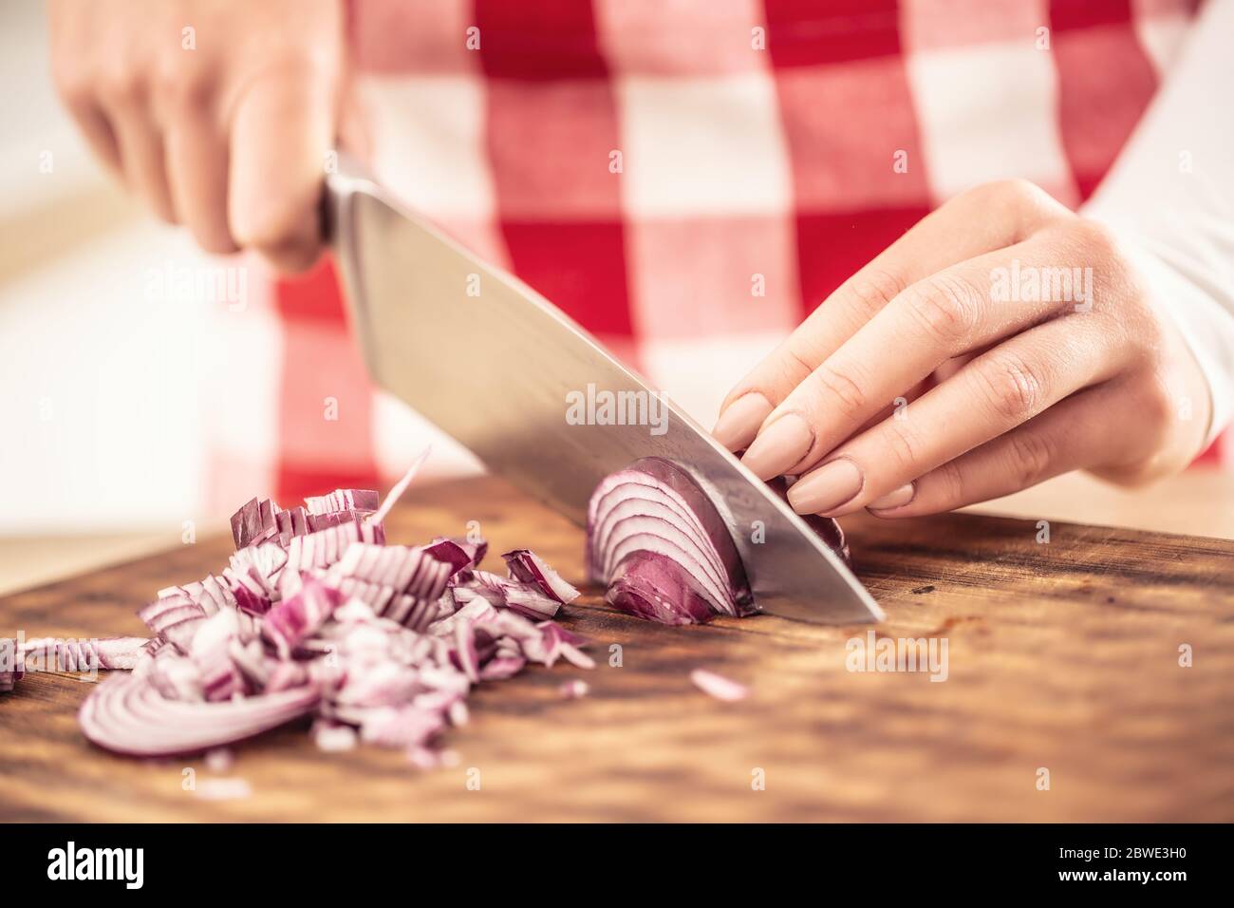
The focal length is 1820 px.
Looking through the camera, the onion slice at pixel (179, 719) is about 35.2 centimetres away.
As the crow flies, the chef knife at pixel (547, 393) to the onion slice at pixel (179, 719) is 12.6 centimetres.
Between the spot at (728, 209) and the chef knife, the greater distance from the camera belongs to the spot at (728, 209).
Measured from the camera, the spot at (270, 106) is 47.1 centimetres away.
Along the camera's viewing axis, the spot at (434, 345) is 46.2 centimetres out.
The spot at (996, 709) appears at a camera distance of 35.0 centimetres.
